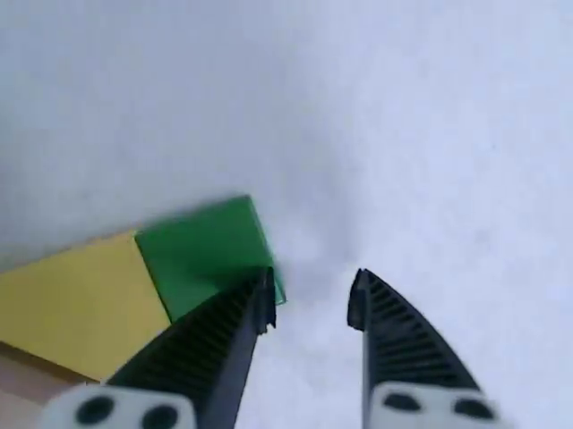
Need depth of the spot at <102, 288> from the camera.
=> 12.3 centimetres
Give an estimate of the distance between the spot at <259, 270> and the spot at <441, 138>.
=> 7.1 centimetres
How far into the scene is the spot at <441, 138>, counting from the camera?
=> 12.8 centimetres
Tell me: the spot at <199, 117> or the spot at <434, 371>, which is nearer the camera?
=> The spot at <434, 371>
What distance separates the spot at <371, 228> from the camera?
=> 13.3 centimetres
Looking at this photo, what's the depth of the spot at <72, 123>?
=> 11.9 centimetres
Estimate depth: the spot at <259, 270>.
=> 12.5 centimetres
